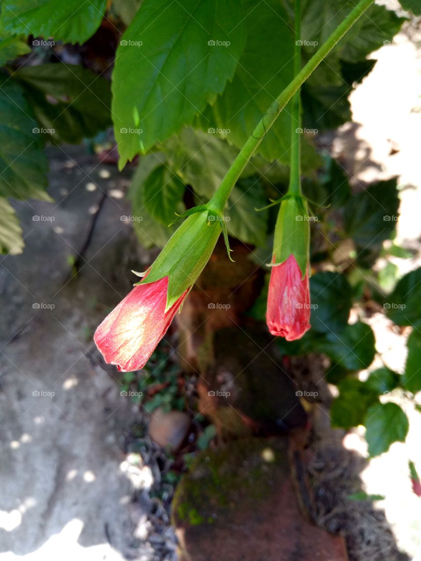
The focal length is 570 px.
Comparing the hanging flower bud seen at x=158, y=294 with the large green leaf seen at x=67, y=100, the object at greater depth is the large green leaf.
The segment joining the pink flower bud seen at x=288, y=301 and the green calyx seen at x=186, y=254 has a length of 1.8in.
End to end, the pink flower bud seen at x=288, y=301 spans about 1.2in.
